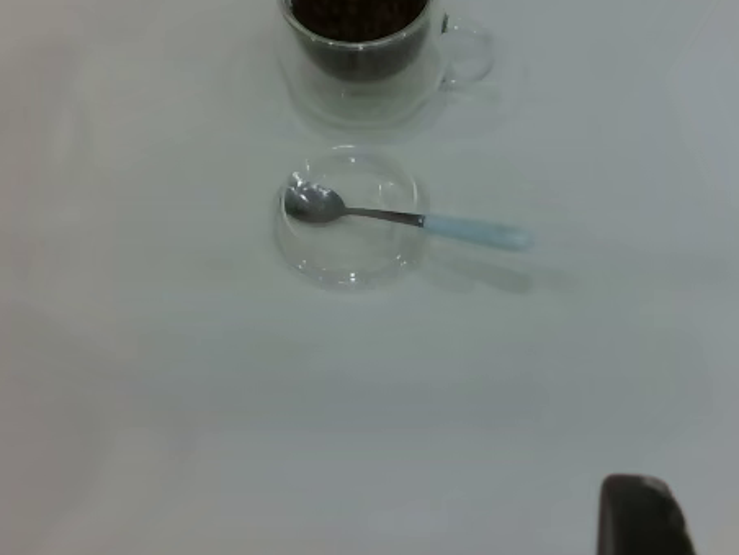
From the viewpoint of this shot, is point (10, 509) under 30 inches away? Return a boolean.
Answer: true
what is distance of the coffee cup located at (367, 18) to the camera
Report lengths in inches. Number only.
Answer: 21.4
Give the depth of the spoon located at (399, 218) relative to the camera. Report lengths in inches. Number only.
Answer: 21.6
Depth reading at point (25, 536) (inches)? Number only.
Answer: 18.6
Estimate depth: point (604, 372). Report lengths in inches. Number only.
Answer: 19.7
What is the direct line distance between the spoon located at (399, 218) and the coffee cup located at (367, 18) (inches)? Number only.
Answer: 4.3
